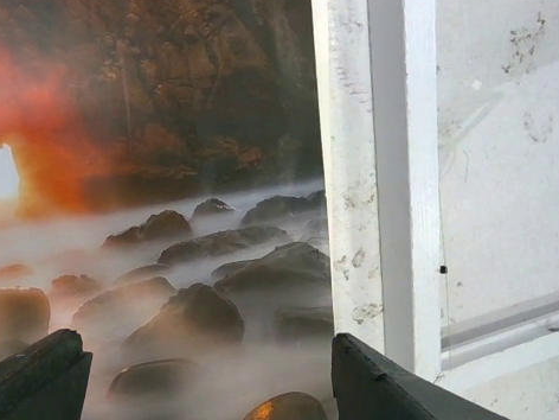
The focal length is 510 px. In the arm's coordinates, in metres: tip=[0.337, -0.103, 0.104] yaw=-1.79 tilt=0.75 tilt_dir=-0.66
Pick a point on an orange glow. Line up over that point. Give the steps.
Orange glow: at (39, 171)
Going straight down, the gripper lands at: (140, 278)
Error right in the image ~ -0.040 m
Error up in the image ~ 0.049 m
Image right, in the arm's axes = (cos(yaw), sin(yaw)) = (cos(-1.79), sin(-1.79)) = (-0.217, -0.976)
Image up, in the arm's axes = (-sin(yaw), cos(yaw)) = (0.976, -0.217)
Move = error right * image right + error up * image up = -0.040 * (-0.217, -0.976) + 0.049 * (0.976, -0.217) = (0.057, 0.028) m
Target = tip + move = (0.337, -0.103) + (0.057, 0.028) = (0.394, -0.075) m
Length of the move = sqrt(0.057**2 + 0.028**2) = 0.064 m
Lined up already (within 0.02 m)? 0.064 >= 0.02, so no
